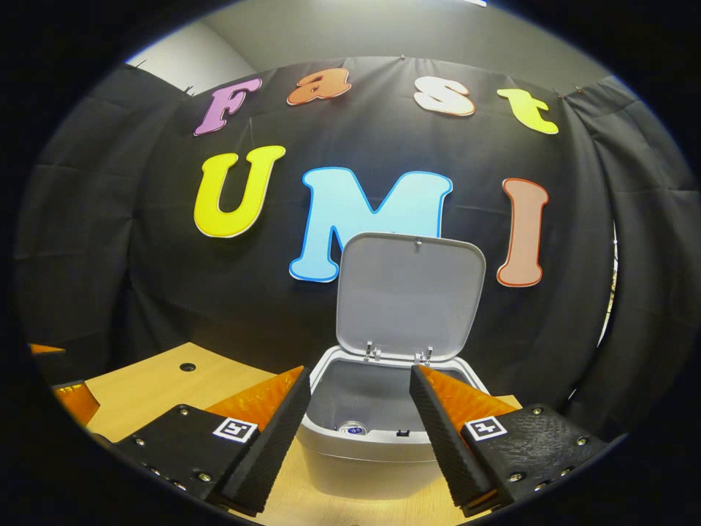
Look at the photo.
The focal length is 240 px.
Q: Which of the spot at [255, 123] or the lid at [406, 296] is the shorter distance from the camera?
A: lid at [406, 296]
Q: How far back from the lens is the spot at [198, 183]? Give it in cm. No need to be exact. Just the number.
A: 59
Q: need distance the spot at [532, 351] to the spot at [497, 358]
Give it in cm. No need to be exact. Just the number.
A: 12
Q: am i right that the spot at [540, 254] is further from camera than the spot at [419, 347]
A: Yes.
Q: Depth of the spot at [532, 351] from the viewer? Give it in cm. No need to be exact. Just the number.
A: 45
Q: What's the distance from my viewpoint to the spot at [497, 358]? Give it in cm. No need to be exact. Just the number.
A: 47
